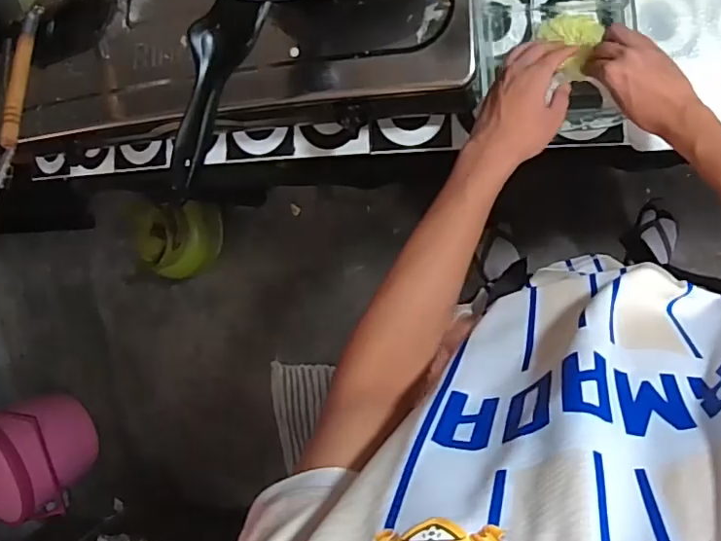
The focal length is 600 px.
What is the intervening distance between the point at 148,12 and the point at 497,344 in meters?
0.841

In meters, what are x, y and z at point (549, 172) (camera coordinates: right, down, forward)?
(0.477, -0.250, 1.453)

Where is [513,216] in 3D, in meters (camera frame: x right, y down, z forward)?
(0.383, -0.134, 1.467)

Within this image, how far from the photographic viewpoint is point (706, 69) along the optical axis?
58.7cm

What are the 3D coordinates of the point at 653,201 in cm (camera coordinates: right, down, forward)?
(72.5, -16.7, 135.8)

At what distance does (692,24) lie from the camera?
0.581 meters

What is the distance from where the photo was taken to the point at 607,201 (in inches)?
55.07

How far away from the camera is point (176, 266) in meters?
1.554

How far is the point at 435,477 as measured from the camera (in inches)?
11.52

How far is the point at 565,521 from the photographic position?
0.230 meters

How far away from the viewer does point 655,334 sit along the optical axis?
38.2 centimetres

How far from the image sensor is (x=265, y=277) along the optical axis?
1770 millimetres

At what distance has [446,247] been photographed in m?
0.506
